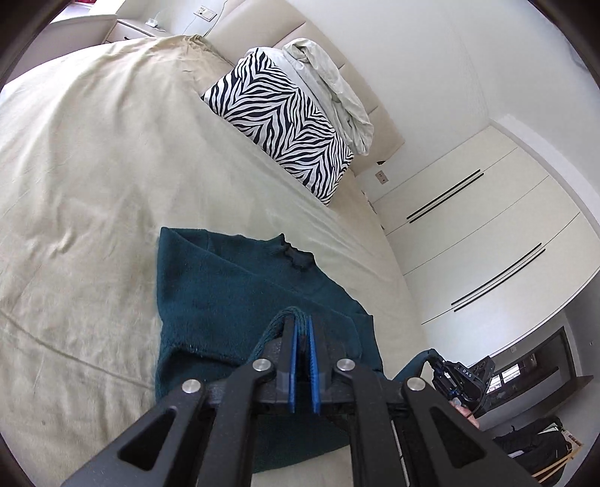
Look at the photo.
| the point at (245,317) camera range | 0.9 feet |
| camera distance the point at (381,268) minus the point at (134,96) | 2.1 feet |
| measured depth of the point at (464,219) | 5.5 feet |
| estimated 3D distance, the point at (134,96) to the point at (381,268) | 3.3 feet |
